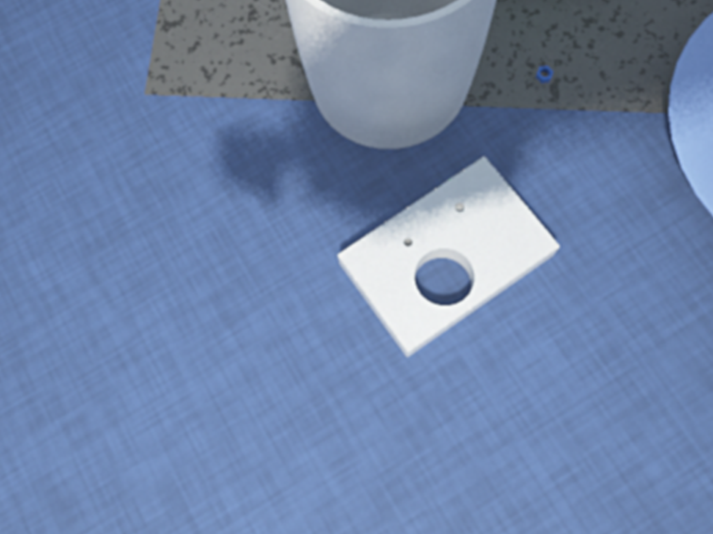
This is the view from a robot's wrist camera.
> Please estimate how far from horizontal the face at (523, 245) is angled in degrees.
0°
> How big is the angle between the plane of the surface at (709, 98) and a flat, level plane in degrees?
25°
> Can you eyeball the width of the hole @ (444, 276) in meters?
0.037 m
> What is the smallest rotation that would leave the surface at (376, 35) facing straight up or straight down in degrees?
89°
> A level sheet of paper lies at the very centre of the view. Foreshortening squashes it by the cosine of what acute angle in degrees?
16°
